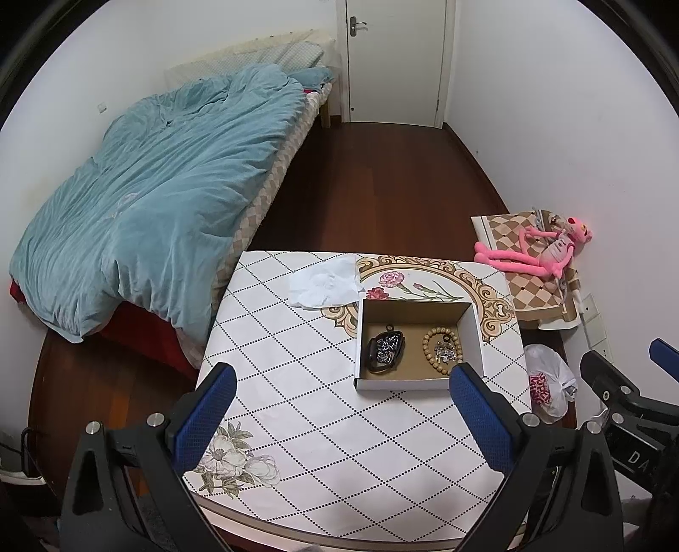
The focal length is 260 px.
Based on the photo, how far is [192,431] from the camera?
0.069 meters

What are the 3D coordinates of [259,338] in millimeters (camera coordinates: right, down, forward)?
(-138, 84, 424)

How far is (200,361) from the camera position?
0.491 meters

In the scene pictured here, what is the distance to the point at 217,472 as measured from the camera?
291 mm

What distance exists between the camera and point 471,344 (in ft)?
1.165

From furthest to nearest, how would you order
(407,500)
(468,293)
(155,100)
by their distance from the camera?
(155,100)
(468,293)
(407,500)

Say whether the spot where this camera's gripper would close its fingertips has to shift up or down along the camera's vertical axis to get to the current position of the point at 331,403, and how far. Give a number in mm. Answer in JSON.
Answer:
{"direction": "down", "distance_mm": 135}

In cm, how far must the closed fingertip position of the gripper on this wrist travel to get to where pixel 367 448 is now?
27.2

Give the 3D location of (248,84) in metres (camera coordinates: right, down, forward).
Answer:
(-0.550, -1.218, 1.126)

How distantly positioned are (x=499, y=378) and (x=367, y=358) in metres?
0.232

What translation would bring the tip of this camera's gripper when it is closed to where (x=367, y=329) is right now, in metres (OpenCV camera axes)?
(0.045, 0.032, 0.294)

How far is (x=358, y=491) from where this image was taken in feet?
0.924

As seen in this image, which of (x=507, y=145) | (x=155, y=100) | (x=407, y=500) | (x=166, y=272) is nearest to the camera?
(x=407, y=500)

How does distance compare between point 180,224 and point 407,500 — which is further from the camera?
point 180,224

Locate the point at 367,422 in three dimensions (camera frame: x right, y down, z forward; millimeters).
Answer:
(39, 194, 342)

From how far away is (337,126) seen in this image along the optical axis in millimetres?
1995

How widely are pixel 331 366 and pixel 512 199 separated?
1.315 m

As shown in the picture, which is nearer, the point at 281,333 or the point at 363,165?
the point at 281,333

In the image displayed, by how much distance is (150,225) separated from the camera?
0.373 metres

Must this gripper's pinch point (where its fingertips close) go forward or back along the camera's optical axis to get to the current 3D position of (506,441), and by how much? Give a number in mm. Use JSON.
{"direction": "back", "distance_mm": 69}

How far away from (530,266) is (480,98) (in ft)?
4.190

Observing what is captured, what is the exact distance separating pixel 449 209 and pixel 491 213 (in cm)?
27.6

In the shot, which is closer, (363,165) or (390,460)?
(390,460)

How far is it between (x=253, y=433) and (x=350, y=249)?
908 millimetres

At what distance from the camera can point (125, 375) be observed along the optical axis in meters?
0.791

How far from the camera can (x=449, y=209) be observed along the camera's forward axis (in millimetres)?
1288

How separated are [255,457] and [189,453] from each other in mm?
321
